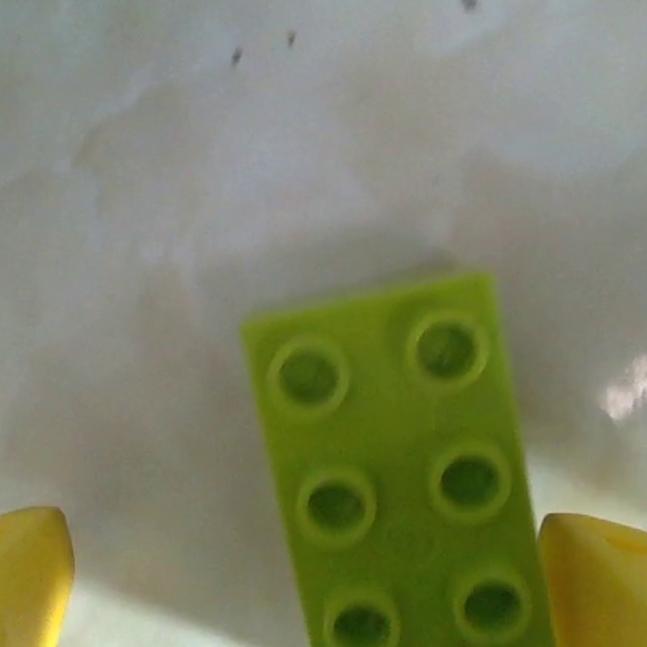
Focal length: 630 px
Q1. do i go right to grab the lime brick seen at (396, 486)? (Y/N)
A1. Y.

